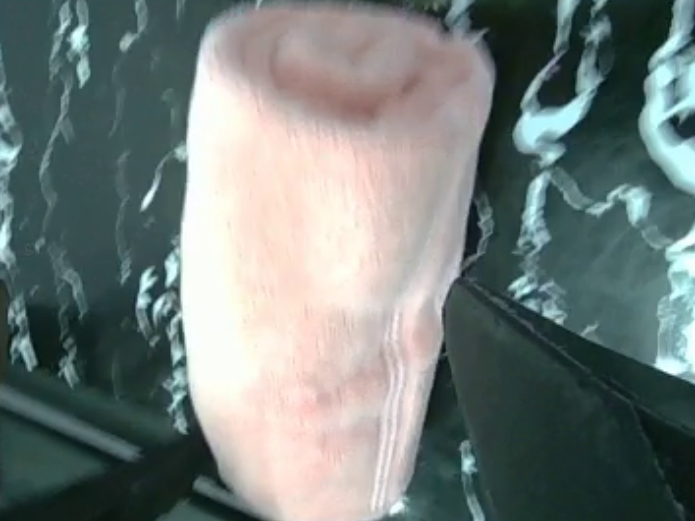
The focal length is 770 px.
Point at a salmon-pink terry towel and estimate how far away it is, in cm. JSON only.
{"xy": [336, 122], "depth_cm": 19.6}
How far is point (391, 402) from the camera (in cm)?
24.7
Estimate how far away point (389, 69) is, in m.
0.21
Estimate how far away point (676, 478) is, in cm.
7.2
